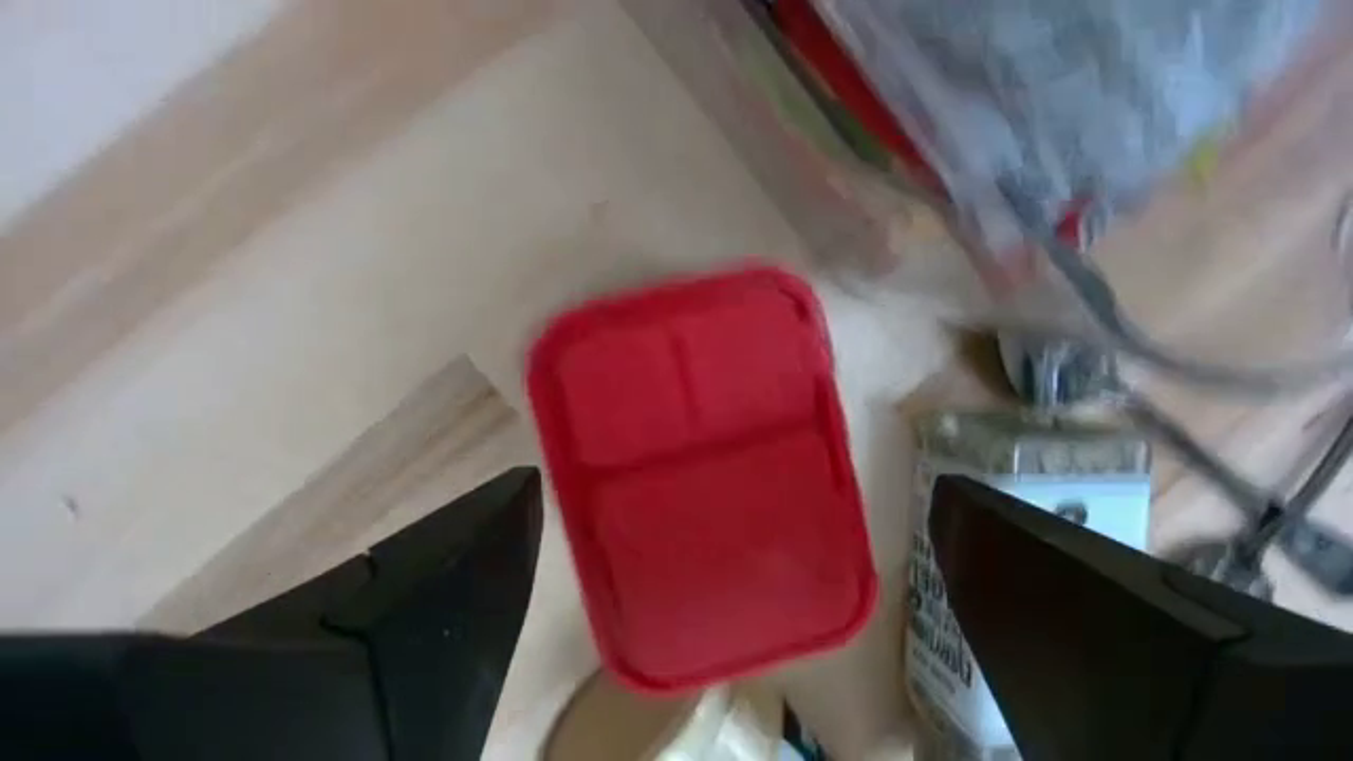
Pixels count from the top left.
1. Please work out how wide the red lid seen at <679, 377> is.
4.6 cm
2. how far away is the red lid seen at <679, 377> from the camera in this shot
10.6 cm
